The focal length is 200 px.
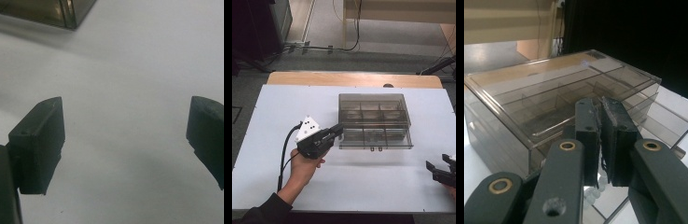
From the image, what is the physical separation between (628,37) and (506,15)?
92.2cm

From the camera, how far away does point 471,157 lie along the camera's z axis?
0.859 ft

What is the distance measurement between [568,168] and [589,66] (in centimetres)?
29.2

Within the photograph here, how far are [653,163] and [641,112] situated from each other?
0.24 metres

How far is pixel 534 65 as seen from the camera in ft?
0.92

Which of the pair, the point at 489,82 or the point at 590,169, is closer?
the point at 590,169

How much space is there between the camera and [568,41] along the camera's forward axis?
1543 mm

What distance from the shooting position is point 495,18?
146.8 cm

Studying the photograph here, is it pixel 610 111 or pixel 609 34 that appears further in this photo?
pixel 609 34

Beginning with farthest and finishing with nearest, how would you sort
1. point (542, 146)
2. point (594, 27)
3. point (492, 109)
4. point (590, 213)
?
point (594, 27) > point (590, 213) > point (492, 109) > point (542, 146)

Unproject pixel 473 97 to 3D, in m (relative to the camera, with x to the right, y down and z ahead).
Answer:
(-0.101, -0.014, 0.200)

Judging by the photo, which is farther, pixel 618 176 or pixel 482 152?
pixel 482 152

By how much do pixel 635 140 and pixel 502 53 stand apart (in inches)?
93.97

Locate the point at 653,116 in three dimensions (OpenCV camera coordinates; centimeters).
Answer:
(11.8, 0.6, 30.7)

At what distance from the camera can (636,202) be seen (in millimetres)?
75

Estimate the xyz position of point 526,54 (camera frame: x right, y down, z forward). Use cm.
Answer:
(-51.7, -60.6, 213.6)

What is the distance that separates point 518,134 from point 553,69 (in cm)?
16.4

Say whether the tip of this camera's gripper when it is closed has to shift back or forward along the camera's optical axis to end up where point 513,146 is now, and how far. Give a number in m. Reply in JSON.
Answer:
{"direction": "forward", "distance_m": 0.056}

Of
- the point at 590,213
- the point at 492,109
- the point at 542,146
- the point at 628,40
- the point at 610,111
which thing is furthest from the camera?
the point at 628,40

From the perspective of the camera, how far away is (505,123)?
0.555ft

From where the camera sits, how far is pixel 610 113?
3.62 inches

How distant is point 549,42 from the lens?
72.58 inches

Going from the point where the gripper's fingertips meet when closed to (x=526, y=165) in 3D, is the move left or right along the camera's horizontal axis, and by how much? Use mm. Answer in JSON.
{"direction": "left", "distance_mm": 49}

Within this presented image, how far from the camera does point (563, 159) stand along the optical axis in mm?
67

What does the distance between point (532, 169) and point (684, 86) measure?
42.14 inches

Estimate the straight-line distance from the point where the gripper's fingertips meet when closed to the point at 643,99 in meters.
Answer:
0.19

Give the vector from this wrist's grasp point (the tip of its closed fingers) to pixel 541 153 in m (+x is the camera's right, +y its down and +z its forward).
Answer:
(-0.036, 0.030, 0.046)
